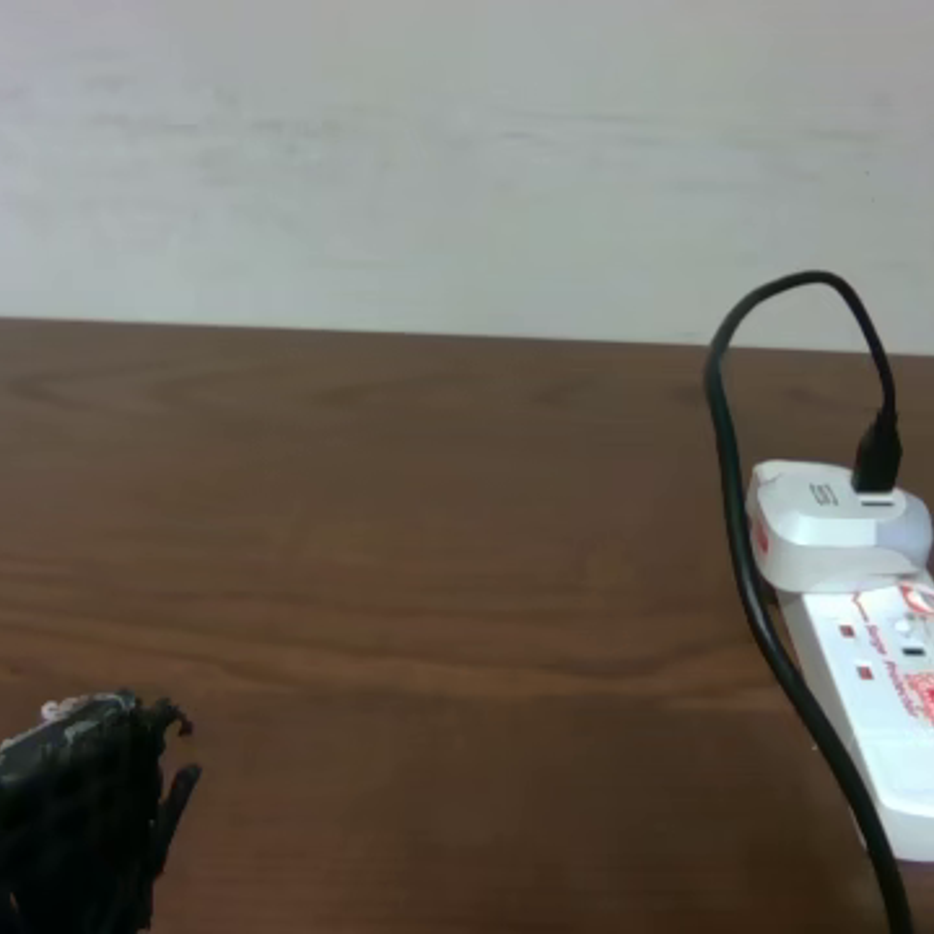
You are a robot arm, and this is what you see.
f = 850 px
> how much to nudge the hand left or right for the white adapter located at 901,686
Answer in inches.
Approximately 4.7 in to the right.
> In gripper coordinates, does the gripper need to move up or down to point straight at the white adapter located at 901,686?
It's down in the gripper's frame.
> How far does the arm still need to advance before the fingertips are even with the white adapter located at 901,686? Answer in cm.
Roughly 16.8 cm ahead of the tips.
